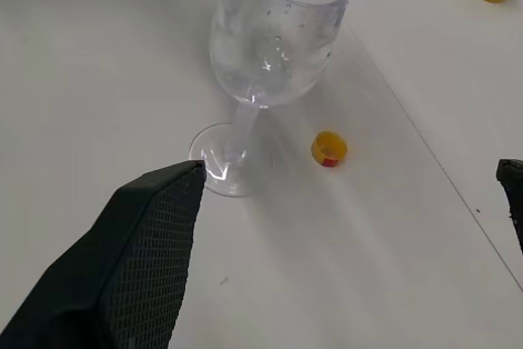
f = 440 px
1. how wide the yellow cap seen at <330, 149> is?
0.030 meters
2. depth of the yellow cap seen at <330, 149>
0.369 meters
